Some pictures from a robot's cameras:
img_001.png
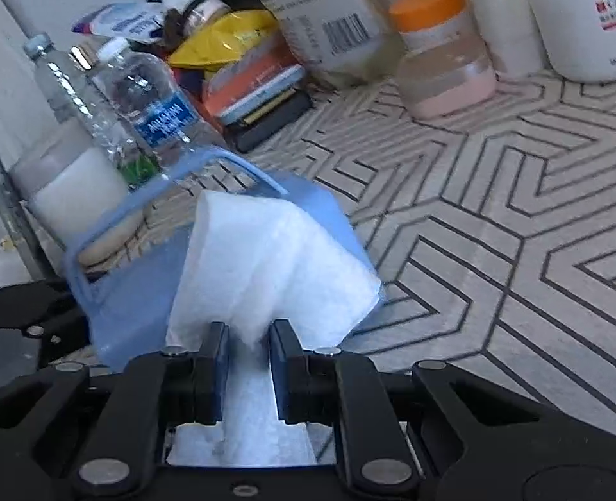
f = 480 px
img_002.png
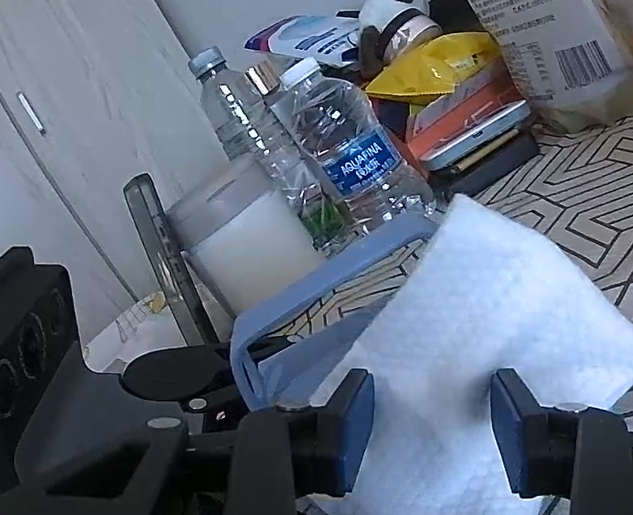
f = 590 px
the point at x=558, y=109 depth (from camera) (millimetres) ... 416
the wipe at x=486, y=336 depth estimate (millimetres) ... 138
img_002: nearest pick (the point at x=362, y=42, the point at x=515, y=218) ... point at x=515, y=218
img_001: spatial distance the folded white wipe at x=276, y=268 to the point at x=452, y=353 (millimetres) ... 81
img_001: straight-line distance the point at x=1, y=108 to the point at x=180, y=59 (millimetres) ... 735
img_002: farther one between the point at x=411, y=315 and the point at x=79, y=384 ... point at x=79, y=384
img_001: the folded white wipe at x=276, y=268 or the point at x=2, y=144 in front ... folded white wipe at x=276, y=268
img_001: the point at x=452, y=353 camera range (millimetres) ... 176
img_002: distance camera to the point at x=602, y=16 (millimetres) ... 345
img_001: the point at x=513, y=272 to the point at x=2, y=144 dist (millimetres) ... 1098
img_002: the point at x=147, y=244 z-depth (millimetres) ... 447
